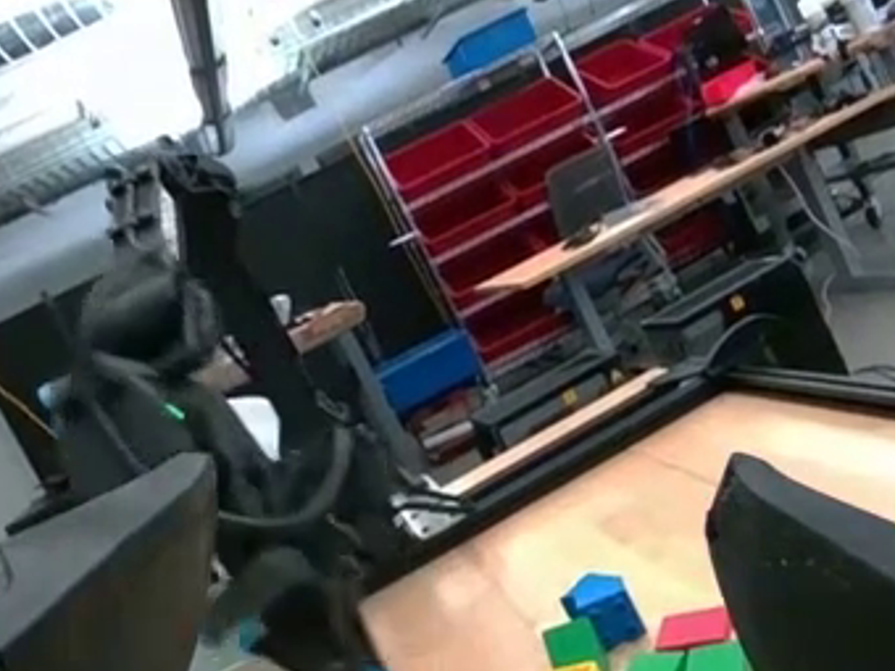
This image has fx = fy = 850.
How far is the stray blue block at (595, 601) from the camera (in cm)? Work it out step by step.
Actual size ≈ 4.2 cm
Edge pixels: (584, 578), (617, 644)
Size in the image = √((617 − 584)² + (644 − 578)²) = 74 px
Depth = focal length × actual size / size in the image = 850 × 4.2 / 74 = 48.2 cm
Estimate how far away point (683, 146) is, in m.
4.61
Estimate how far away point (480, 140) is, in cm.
458.9
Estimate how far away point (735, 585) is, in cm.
9.8
